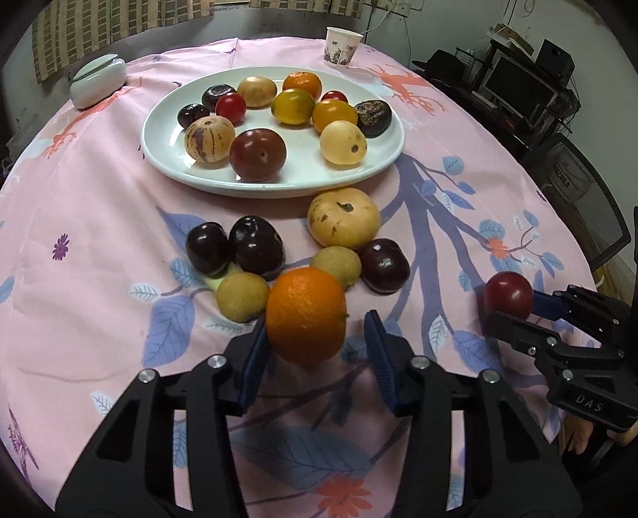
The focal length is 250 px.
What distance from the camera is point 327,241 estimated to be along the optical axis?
143mm

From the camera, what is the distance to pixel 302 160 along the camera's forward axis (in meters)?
0.196

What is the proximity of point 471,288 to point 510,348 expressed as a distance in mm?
62

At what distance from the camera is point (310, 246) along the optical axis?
0.158m

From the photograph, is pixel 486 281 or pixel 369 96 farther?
pixel 369 96

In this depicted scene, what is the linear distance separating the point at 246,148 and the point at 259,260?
78mm

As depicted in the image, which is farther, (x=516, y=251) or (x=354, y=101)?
(x=354, y=101)

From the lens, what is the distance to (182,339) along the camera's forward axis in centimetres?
11.3

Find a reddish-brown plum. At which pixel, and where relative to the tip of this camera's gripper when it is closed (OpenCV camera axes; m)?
(258, 154), offset (-0.039, -0.099, 0.017)

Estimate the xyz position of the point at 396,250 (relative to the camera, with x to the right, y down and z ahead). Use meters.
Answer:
(0.047, -0.001, 0.142)

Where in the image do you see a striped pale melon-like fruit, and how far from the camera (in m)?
(209, 138), 0.150 m

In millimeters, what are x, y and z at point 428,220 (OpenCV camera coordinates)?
(93, -27, 191)

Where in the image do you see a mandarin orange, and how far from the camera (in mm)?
[306,316], 95 mm

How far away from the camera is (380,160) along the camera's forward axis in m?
0.182

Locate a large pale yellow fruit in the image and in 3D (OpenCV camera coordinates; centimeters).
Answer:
(343, 218), at (1.5, -2.0, 14.2)

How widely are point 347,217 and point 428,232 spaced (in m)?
0.083

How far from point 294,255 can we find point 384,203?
0.089m

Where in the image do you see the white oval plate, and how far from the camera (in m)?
[168,120], 0.189 m

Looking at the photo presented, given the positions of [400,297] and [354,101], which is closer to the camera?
[400,297]

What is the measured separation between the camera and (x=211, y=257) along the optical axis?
0.398ft

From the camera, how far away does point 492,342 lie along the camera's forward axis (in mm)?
139

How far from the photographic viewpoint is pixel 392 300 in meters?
0.147
